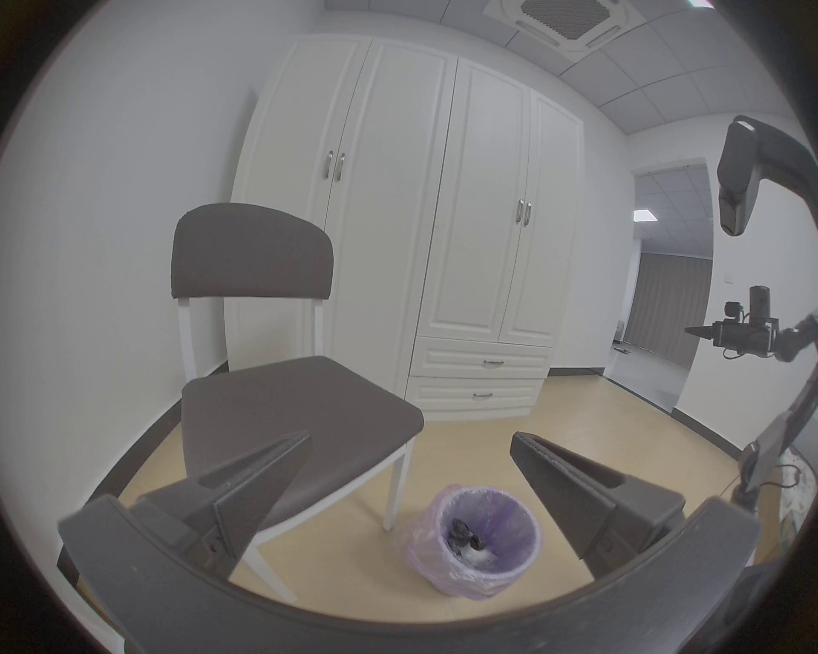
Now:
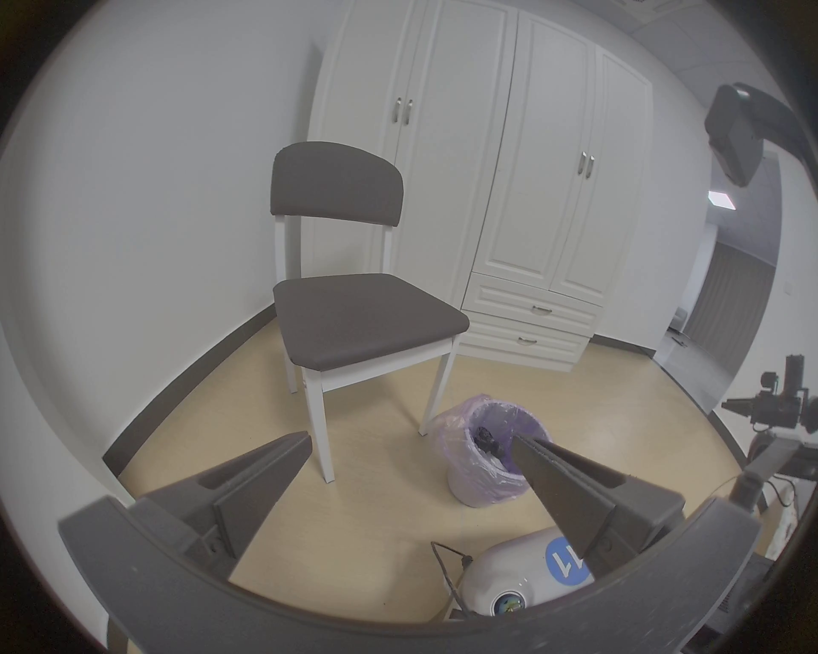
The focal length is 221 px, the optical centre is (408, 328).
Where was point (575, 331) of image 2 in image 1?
[529, 376]
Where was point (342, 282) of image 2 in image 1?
[265, 378]
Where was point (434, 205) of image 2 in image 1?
[370, 268]
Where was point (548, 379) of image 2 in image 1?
[510, 429]
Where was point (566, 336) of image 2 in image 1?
[521, 383]
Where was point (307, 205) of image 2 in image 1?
[217, 283]
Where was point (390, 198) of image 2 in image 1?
[318, 269]
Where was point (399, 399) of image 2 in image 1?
[355, 490]
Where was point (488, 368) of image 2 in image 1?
[446, 431]
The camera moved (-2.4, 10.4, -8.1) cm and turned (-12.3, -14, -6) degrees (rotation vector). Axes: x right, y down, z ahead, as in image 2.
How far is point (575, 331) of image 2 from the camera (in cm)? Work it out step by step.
Match in image 1: (529, 376)
Lens distortion: too large to triangulate
Estimated depth ≈ 102.1 cm
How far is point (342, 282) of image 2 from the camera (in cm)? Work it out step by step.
Match in image 1: (265, 378)
Lens distortion: too large to triangulate
Estimated depth ≈ 56.9 cm
